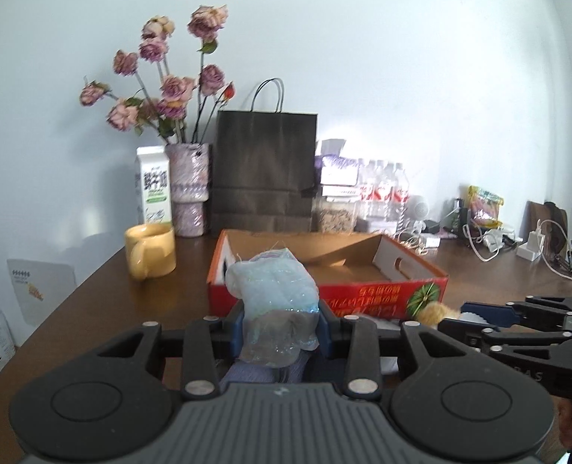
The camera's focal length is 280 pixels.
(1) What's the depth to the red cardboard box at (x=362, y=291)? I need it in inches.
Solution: I'd say 13.0 inches.
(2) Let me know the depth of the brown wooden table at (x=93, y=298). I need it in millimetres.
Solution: It's 360 millimetres away.
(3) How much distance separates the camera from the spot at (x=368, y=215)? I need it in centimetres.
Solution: Roughly 78.5 centimetres from the viewpoint.
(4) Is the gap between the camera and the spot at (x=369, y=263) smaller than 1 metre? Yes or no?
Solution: Yes.
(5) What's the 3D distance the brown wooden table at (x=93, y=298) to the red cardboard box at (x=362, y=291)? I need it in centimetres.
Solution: Around 40.4 centimetres, point to point.
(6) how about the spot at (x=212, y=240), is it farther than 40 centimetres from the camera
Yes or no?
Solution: Yes.
